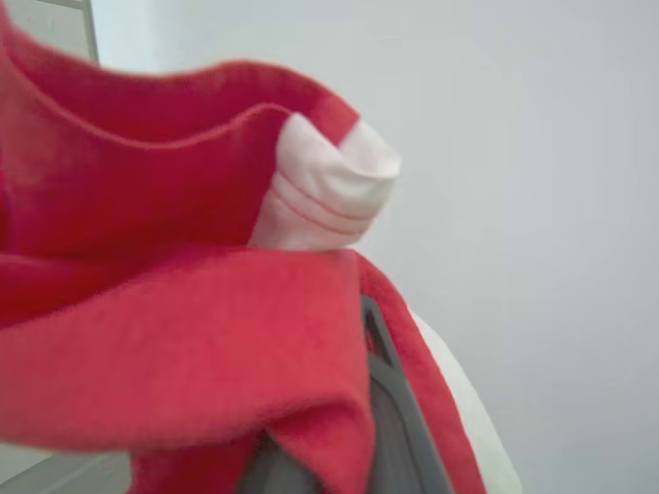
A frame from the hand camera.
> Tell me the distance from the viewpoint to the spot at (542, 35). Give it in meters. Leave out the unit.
0.448
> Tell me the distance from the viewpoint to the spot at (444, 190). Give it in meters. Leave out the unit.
0.559
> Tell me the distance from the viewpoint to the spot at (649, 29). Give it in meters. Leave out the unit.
0.384
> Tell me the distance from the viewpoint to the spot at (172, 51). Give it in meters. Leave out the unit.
0.874
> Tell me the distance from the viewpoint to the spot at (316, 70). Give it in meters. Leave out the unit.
0.652
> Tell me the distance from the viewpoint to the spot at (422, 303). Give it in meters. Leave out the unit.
0.617
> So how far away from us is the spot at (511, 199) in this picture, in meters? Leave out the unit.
0.503
